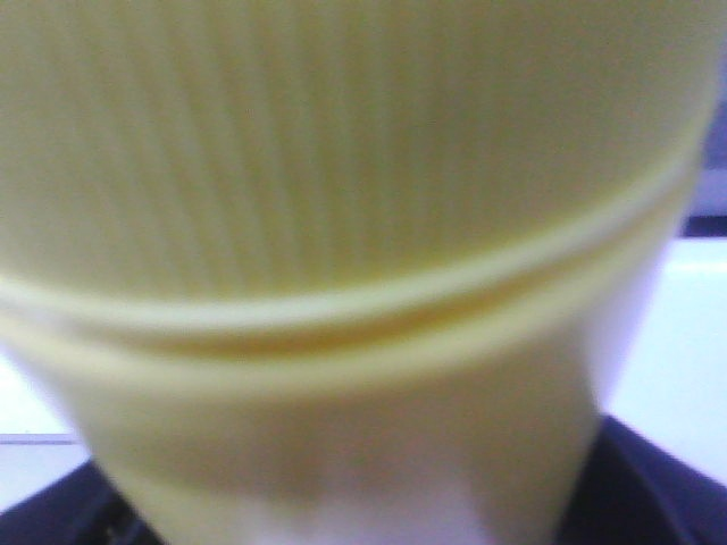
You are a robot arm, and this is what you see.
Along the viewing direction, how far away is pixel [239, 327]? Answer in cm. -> 16.0 cm, roughly.
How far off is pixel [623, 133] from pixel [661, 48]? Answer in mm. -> About 31 mm apart.
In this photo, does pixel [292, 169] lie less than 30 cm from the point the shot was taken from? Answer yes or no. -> Yes.
